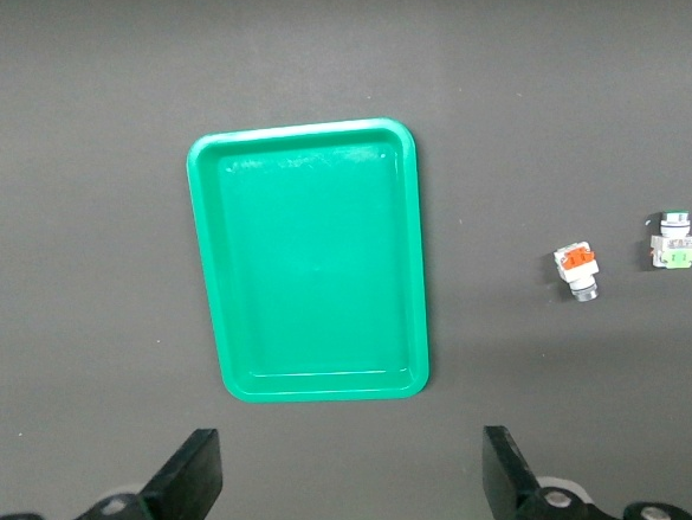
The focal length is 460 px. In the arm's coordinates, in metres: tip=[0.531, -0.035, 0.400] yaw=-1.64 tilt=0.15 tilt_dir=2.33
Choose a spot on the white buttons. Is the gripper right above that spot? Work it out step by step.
White buttons: at (575, 270)
Spot straight below the gripper: (406, 274)
Error right in the picture ≈ 0.189 m
Error up in the picture ≈ 0.006 m
Picture right, in the arm's axes = (cos(yaw), sin(yaw)) = (cos(-1.64), sin(-1.64)) = (-0.069, -0.998)
Picture up, in the arm's axes = (-sin(yaw), cos(yaw)) = (0.998, -0.069)
Move = error right × picture right + error up × picture up = 0.189 × (-0.069, -0.998) + 0.006 × (0.998, -0.069) = (-0.007, -0.189) m
Target = tip + move = (0.531, -0.035) + (-0.007, -0.189) = (0.524, -0.224) m
Distance to move = √((-0.007)² + (-0.189)²) = 0.189 m
Lined up (within 0.02 m)? 0.189 ≥ 0.02, so no
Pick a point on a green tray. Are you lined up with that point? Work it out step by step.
Green tray: at (308, 261)
Spot straight below the gripper: (406, 274)
Error right in the picture ≈ -0.122 m
Error up in the picture ≈ 0.014 m
Picture right, in the arm's axes = (cos(yaw), sin(yaw)) = (cos(-1.64), sin(-1.64)) = (-0.069, -0.998)
Picture up, in the arm's axes = (-sin(yaw), cos(yaw)) = (0.998, -0.069)
Move = error right × picture right + error up × picture up = -0.122 × (-0.069, -0.998) + 0.014 × (0.998, -0.069) = (0.022, 0.121) m
Target = tip + move = (0.531, -0.035) + (0.022, 0.121) = (0.553, 0.086) m
Distance to move = √(0.022² + 0.121²) = 0.123 m
Lined up (within 0.02 m)? 0.123 ≥ 0.02, so no
